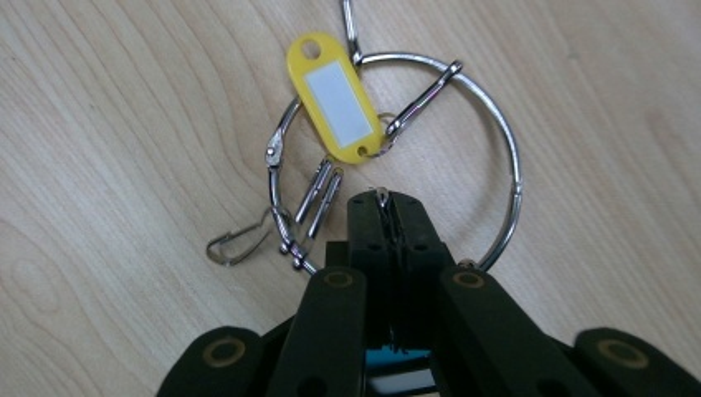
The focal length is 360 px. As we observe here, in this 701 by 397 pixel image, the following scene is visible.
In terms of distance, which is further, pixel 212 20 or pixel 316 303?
pixel 212 20

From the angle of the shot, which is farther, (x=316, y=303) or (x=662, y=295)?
(x=662, y=295)

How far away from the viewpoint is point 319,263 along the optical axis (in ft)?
0.442

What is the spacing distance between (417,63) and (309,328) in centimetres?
10.8

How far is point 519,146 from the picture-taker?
5.23 inches

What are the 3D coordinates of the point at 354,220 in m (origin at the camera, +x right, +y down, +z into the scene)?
(0.001, 0.006, 0.091)

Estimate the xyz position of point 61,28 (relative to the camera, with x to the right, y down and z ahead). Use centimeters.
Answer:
(-10.8, -6.4, 13.4)

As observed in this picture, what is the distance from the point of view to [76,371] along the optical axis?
13.6 cm

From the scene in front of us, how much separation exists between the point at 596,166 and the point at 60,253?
20.4 cm

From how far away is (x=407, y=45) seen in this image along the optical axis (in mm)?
133

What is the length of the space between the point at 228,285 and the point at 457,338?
0.097 meters

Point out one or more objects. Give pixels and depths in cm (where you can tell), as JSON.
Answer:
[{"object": "large metal key ring", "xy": [506, 157]}, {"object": "yellow tag", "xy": [336, 100], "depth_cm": 12.7}]

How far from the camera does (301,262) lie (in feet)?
0.440

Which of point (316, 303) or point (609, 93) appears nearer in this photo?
point (316, 303)

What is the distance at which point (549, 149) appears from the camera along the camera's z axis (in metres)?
0.132

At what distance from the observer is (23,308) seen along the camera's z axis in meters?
0.136

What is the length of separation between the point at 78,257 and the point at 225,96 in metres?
0.082

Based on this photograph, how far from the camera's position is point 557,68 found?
13.2 centimetres
